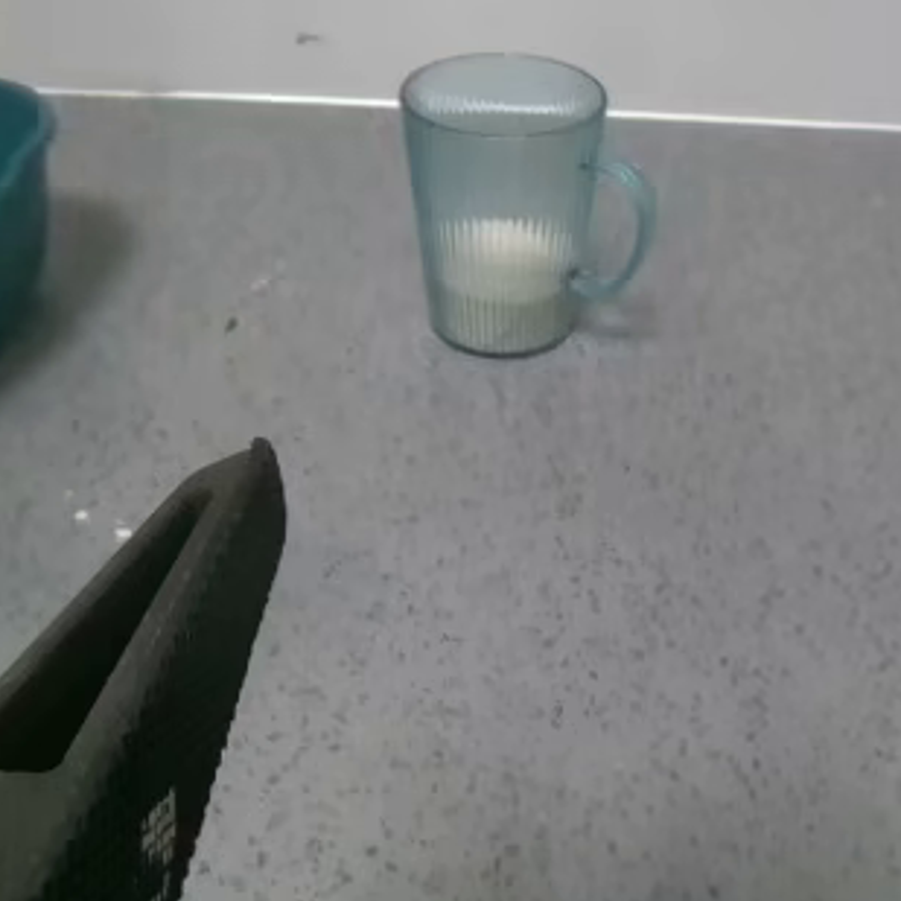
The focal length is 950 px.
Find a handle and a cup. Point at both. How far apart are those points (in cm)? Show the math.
Handle: pixel (599, 290), depth ≈ 44.1 cm
Cup: pixel (465, 97), depth ≈ 42.3 cm
Gap across the image ≈ 10.2 cm
Depth gap = 44.1 − 42.3 = 1.8 cm
Straight-line distance = √(gap across the image² + depth gap²) = √(10.2² + 1.8²) = 10.4 cm
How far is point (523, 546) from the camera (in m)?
0.359
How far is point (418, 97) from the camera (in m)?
0.411
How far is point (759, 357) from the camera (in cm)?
44.7
